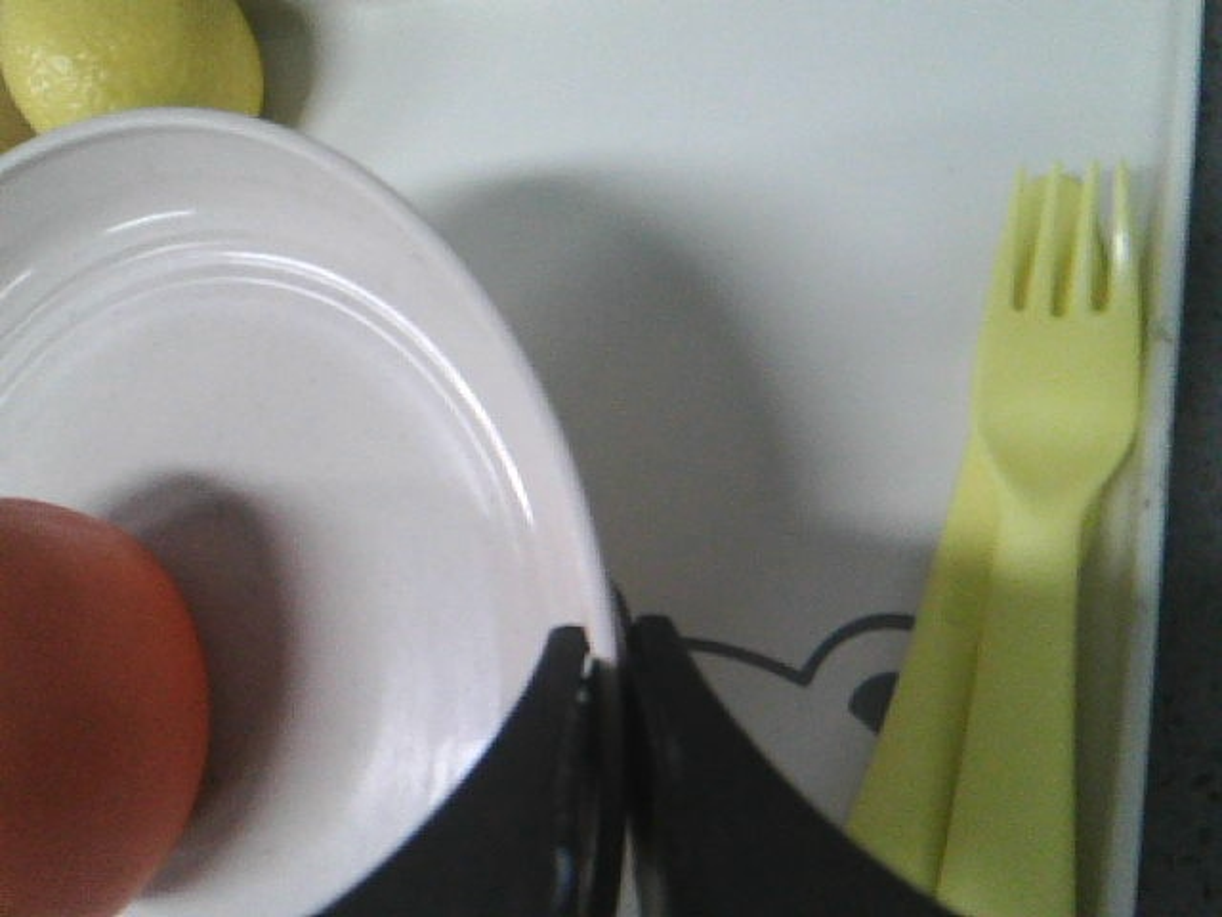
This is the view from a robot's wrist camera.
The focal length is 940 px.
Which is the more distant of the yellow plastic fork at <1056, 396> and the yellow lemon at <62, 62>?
yellow lemon
